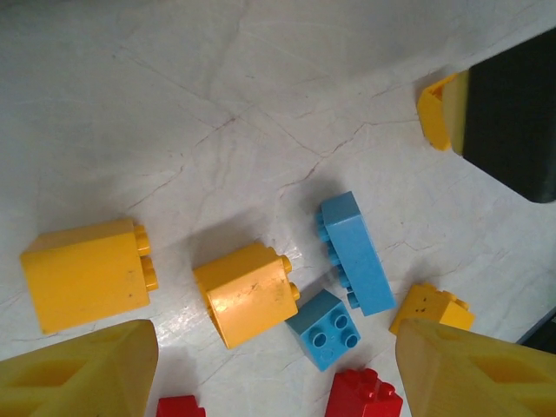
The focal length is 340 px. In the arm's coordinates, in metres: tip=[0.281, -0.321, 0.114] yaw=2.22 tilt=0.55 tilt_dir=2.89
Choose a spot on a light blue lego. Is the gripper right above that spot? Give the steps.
Light blue lego: at (323, 327)
Going straight down, the gripper lands at: (196, 259)
Offset right in the picture: about 0.066 m
Offset up in the picture: about -0.044 m
Picture right, in the arm's axes = (cos(yaw), sin(yaw)) = (cos(2.22), sin(2.22)) = (-0.605, 0.797)
Picture up, in the arm's axes = (-sin(yaw), cos(yaw)) = (-0.797, -0.605)
Move = offset right * picture right + offset up * picture up = 0.066 * (-0.605, 0.797) + (-0.044) * (-0.797, -0.605) = (-0.005, 0.079) m
New position = tip + move = (0.281, -0.321) + (-0.005, 0.079) = (0.276, -0.242) m
Length of the move = sqrt((-0.005)^2 + 0.079^2) = 0.079 m
Lined up (within 0.02 m)? 0.079 >= 0.02, so no
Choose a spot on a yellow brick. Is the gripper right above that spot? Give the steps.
Yellow brick: at (248, 293)
Going straight down, the gripper lands at: (196, 259)
Offset right in the picture: about 0.016 m
Offset up in the picture: about -0.011 m
Picture right, in the arm's axes = (cos(yaw), sin(yaw)) = (cos(2.22), sin(2.22)) = (-0.605, 0.797)
Picture up, in the arm's axes = (-sin(yaw), cos(yaw)) = (-0.797, -0.605)
Move = offset right * picture right + offset up * picture up = 0.016 * (-0.605, 0.797) + (-0.011) * (-0.797, -0.605) = (-0.001, 0.019) m
New position = tip + move = (0.281, -0.321) + (-0.001, 0.019) = (0.280, -0.302) m
Length of the move = sqrt((-0.001)^2 + 0.019^2) = 0.019 m
Lined up (within 0.02 m)? 0.019 < 0.02, so yes
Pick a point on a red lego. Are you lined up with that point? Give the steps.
Red lego: at (360, 394)
Going straight down, the gripper lands at: (196, 259)
Offset right in the picture: about 0.092 m
Offset up in the picture: about -0.092 m
Picture right, in the arm's axes = (cos(yaw), sin(yaw)) = (cos(2.22), sin(2.22)) = (-0.605, 0.797)
Picture up, in the arm's axes = (-sin(yaw), cos(yaw)) = (-0.797, -0.605)
Move = offset right * picture right + offset up * picture up = 0.092 * (-0.605, 0.797) + (-0.092) * (-0.797, -0.605) = (0.018, 0.129) m
New position = tip + move = (0.281, -0.321) + (0.018, 0.129) = (0.299, -0.192) m
Length of the move = sqrt(0.018^2 + 0.129^2) = 0.130 m
Lined up (within 0.02 m)? 0.130 >= 0.02, so no
